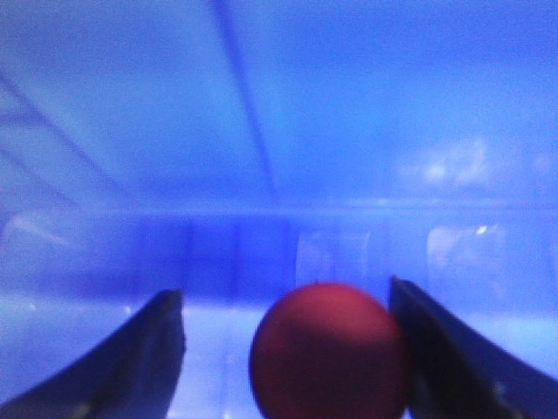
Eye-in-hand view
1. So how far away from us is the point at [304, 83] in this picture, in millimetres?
About 115 millimetres
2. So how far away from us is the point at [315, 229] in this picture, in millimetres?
About 197 millimetres
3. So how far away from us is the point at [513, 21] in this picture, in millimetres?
About 94 millimetres
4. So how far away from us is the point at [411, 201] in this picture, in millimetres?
About 181 millimetres
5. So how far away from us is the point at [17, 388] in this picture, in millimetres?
About 182 millimetres
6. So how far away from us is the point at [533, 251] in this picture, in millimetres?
About 186 millimetres
